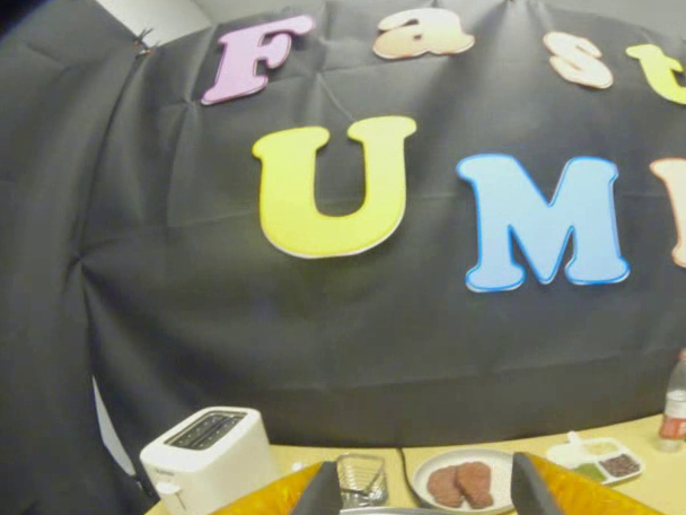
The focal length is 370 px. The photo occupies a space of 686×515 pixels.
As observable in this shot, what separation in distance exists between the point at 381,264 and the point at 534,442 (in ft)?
1.775

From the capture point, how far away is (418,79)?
2.505 feet

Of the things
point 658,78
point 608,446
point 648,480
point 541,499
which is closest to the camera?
point 541,499

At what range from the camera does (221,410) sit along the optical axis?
581 millimetres

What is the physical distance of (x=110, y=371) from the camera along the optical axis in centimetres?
80.2

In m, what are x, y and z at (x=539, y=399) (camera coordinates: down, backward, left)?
(0.337, -0.624, -0.411)

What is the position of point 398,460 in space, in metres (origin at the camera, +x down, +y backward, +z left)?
(0.458, -0.611, -0.096)

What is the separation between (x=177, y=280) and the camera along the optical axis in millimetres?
795

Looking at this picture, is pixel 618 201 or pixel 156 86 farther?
pixel 156 86

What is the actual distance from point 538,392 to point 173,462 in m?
0.704

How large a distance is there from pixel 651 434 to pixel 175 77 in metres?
1.643

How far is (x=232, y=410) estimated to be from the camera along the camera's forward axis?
57.8cm

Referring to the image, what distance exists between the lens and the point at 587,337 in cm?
61.3

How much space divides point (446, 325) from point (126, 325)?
2.594 feet

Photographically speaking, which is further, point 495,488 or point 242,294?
point 242,294

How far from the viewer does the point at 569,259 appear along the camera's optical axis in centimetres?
64.8

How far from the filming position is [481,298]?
683 mm

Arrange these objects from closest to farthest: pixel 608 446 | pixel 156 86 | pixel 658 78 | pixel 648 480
pixel 648 480
pixel 608 446
pixel 658 78
pixel 156 86

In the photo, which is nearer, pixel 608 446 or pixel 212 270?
pixel 608 446

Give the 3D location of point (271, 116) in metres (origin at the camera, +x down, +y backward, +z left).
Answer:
(-0.390, -0.815, 0.187)

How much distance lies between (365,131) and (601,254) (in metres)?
0.604

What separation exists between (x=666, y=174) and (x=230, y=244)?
1047 mm

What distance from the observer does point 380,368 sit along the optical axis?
708 millimetres
